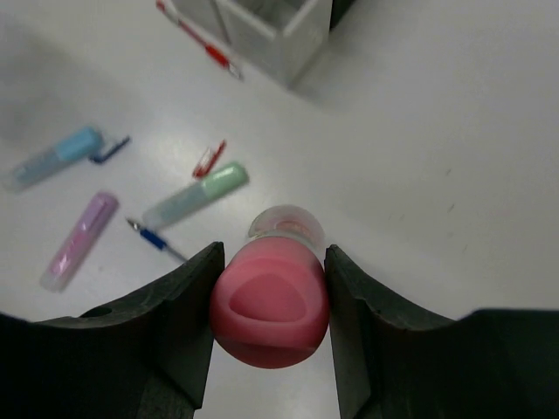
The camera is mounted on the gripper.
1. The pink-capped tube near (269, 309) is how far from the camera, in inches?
4.2 in
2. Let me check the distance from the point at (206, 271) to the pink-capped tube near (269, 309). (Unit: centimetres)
2.5 cm
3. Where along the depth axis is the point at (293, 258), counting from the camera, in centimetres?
11.6 cm
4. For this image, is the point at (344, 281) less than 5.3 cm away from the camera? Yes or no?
no
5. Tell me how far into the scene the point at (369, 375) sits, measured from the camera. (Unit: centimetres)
6.3 cm
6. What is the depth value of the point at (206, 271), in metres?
0.115 m
